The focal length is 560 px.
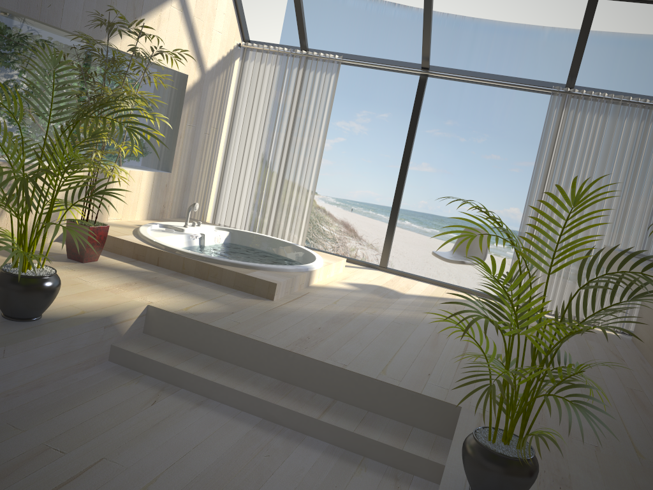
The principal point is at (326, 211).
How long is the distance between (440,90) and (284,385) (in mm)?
13747

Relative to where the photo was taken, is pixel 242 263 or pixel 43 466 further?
pixel 242 263

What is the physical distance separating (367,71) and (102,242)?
12646 mm

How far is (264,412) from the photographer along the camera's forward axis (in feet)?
9.06

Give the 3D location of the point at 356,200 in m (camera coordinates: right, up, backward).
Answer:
(0.84, 0.31, -16.01)

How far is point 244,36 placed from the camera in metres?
6.25

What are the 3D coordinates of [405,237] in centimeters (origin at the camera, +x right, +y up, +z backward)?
(223, -73, -1602)

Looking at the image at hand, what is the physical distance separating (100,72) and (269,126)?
204 centimetres

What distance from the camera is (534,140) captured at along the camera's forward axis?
590 inches

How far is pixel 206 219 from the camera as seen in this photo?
6411mm

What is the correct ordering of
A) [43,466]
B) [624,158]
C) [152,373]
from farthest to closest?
[624,158]
[152,373]
[43,466]

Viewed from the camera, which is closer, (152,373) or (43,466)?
(43,466)

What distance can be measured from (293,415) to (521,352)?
1905 mm

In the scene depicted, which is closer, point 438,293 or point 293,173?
point 438,293

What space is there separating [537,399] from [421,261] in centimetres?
1306

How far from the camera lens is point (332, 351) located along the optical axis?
3141mm

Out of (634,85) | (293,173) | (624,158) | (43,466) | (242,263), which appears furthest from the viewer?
(634,85)

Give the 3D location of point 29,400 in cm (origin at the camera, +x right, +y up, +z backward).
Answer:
(-132, -84, -250)

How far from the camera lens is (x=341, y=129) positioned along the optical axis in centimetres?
1574

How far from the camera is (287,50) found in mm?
6106

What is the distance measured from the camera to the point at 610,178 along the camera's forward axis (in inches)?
199

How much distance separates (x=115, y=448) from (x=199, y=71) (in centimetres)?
413

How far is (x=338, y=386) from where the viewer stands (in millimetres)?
2919
